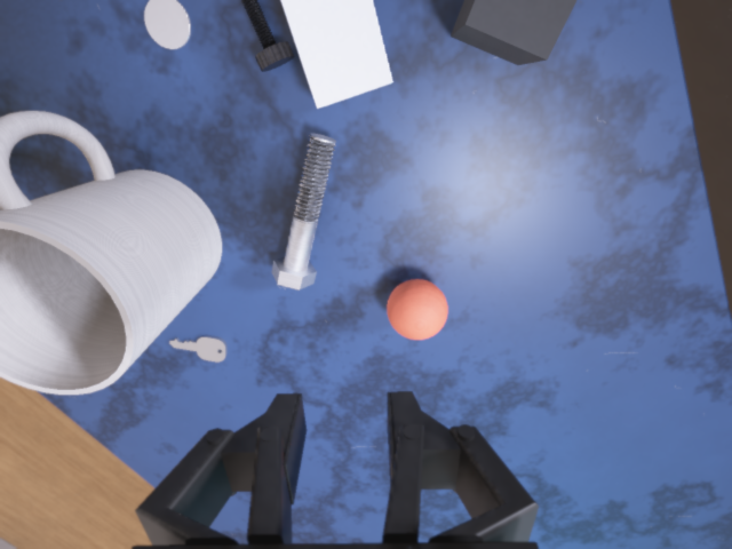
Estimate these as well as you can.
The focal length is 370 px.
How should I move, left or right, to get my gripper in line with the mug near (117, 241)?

My answer: left.

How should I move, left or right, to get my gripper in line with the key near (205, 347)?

My answer: left.

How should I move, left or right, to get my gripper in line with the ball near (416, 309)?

My answer: right.

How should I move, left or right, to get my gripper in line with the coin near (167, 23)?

My answer: left.

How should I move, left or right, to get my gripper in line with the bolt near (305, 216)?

My answer: left.

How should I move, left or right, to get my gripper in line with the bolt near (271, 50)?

My answer: left.

